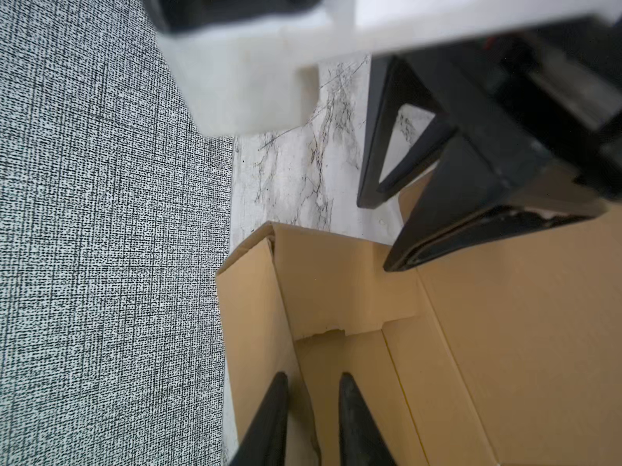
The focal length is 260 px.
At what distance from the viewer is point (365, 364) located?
0.564 ft

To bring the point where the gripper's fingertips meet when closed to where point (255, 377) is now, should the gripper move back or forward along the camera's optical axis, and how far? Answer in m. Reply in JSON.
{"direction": "forward", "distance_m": 0.020}

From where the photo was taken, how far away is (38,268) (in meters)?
0.314

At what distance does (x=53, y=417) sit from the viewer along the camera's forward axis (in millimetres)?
312

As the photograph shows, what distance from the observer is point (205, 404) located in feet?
1.414

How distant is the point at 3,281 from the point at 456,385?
18.42 inches

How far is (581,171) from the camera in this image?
6.6 centimetres

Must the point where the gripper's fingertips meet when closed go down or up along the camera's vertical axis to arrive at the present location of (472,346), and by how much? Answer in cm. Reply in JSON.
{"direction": "down", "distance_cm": 2.2}

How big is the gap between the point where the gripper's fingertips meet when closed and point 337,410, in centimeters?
5.0

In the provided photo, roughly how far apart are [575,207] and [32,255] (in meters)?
0.476

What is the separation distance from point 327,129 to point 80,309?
38.1 centimetres

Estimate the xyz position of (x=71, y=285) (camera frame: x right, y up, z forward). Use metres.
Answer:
(-0.308, -0.063, 0.334)

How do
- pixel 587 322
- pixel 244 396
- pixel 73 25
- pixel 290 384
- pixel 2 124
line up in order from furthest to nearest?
1. pixel 73 25
2. pixel 2 124
3. pixel 587 322
4. pixel 244 396
5. pixel 290 384

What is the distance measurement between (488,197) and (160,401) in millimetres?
490

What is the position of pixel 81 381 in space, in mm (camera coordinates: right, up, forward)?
(-297, -180, 333)

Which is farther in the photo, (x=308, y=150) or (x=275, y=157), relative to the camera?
(x=275, y=157)

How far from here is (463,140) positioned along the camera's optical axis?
0.246 feet

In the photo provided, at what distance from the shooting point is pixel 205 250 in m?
0.451

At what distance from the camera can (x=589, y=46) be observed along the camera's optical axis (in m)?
0.053

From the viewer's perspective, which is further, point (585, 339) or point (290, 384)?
point (585, 339)

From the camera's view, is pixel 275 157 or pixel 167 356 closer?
pixel 275 157

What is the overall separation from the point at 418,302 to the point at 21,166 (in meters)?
0.458

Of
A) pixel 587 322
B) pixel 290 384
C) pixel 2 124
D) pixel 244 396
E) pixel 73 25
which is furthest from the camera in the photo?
pixel 73 25

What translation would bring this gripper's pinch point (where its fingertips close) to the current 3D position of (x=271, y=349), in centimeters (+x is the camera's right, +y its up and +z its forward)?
(-1.6, 0.8, 1.4)

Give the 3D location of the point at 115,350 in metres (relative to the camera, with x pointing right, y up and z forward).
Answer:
(-0.272, -0.152, 0.359)

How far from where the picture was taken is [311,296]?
0.124 m

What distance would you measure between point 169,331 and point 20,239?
0.209 metres
